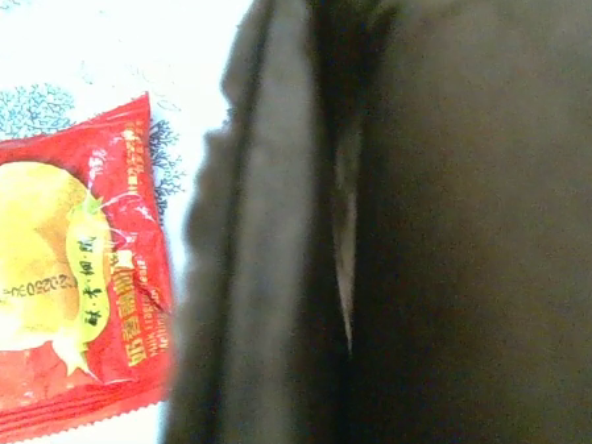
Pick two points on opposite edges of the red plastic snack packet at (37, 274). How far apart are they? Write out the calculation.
Physical size ≈ 9.5 cm
Endpoints: (21, 140), (56, 431)
Apparent size = √((56 - 21)² + (431 - 140)²) = 293 px
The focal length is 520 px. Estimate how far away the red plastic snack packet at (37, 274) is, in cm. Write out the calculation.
Distance = focal length × physical size / apparent size = 520 × 9.5 / 293 = 16.9 cm
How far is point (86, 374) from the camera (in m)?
0.156
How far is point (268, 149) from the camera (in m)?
0.180
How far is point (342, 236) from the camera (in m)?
0.176
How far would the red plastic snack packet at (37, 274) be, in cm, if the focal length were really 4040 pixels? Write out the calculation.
Distance = focal length × physical size / apparent size = 4040 × 9.5 / 293 = 131.0 cm
